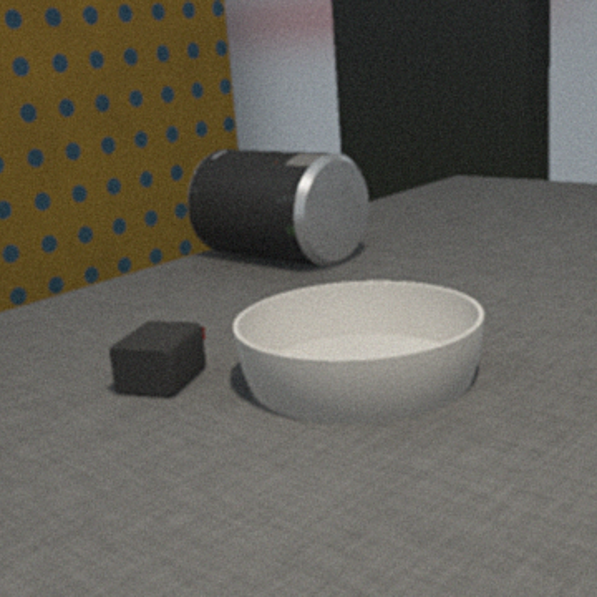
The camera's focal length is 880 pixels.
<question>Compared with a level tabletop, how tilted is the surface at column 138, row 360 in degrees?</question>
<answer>~90 degrees</answer>
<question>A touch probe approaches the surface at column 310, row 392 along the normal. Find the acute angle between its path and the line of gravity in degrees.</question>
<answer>~79 degrees</answer>
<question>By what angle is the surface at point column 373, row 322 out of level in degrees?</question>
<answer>~76 degrees</answer>
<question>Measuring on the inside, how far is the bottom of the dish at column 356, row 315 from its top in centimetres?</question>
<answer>~2.6 cm</answer>
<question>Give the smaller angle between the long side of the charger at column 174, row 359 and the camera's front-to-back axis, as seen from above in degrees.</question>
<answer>~19 degrees</answer>
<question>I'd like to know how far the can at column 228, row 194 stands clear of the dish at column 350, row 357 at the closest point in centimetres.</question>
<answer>~12.0 cm</answer>
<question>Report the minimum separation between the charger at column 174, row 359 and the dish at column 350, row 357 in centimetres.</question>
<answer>~2.1 cm</answer>
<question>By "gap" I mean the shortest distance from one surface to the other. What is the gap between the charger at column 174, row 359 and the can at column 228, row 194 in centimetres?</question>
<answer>~13.9 cm</answer>
